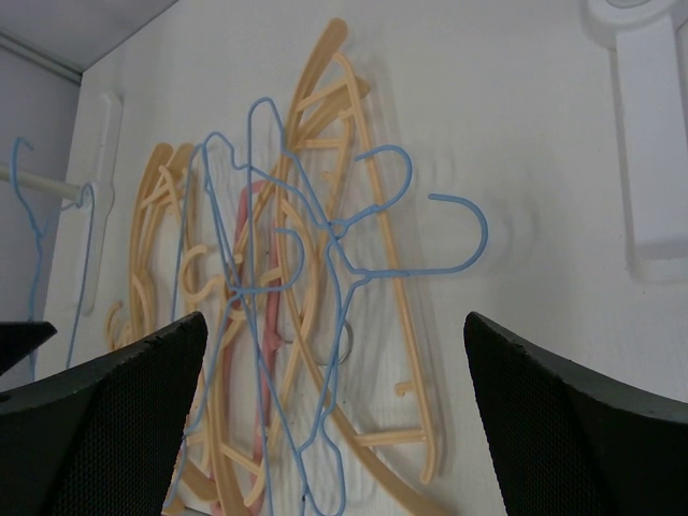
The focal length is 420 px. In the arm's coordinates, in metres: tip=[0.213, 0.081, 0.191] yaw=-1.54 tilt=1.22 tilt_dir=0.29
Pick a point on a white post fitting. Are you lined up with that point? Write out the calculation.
White post fitting: pixel (639, 27)
Going straight down, the gripper lands at: (486, 347)
Offset right in the picture ~ 0.119 m
Offset up in the picture ~ 0.188 m
Picture right, in the arm's axes = (cos(yaw), sin(yaw)) = (cos(-1.54), sin(-1.54)) = (0.031, -1.000)
Picture up, in the arm's axes = (-sin(yaw), cos(yaw)) = (1.000, 0.031)
Move = offset right * picture right + offset up * picture up = 0.119 * (0.031, -1.000) + 0.188 * (1.000, 0.031) = (0.192, -0.113) m
Goal = tip + move = (0.213, 0.081) + (0.192, -0.113) = (0.405, -0.032) m
Length of the move = sqrt(0.192**2 + (-0.113)**2) = 0.223 m
Lined up (within 0.02 m)? 0.223 >= 0.02, so no
